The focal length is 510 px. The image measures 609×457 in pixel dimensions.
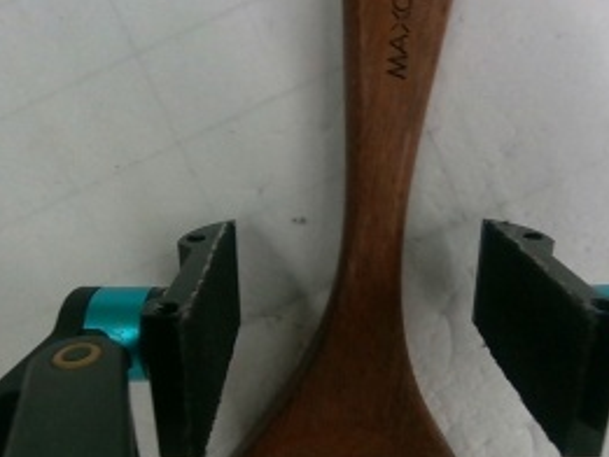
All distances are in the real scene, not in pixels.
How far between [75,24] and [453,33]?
0.248 feet

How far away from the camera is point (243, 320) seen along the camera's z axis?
107mm

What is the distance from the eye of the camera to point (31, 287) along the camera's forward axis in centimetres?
10.3

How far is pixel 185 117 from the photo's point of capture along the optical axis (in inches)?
4.02

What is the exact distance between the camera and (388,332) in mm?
89

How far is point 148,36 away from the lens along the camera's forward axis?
10.1 centimetres

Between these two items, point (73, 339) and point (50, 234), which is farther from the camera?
point (50, 234)

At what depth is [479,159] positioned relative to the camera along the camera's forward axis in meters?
0.10

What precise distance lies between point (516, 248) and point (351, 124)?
3.3 cm

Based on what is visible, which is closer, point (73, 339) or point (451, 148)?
point (73, 339)

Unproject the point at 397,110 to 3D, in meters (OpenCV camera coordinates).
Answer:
(0.015, -0.020, 0.084)

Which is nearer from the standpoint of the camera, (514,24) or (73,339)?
(73,339)

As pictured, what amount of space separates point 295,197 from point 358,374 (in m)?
0.04

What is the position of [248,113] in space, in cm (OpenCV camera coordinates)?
(-1.1, -2.3, 10.3)

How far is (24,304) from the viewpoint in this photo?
0.339ft

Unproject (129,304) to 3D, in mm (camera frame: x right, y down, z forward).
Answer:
(-25, 11, 71)

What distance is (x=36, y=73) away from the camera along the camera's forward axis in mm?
101

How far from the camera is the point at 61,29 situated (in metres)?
0.10

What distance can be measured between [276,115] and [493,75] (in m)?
0.04

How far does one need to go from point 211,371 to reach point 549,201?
0.256 feet
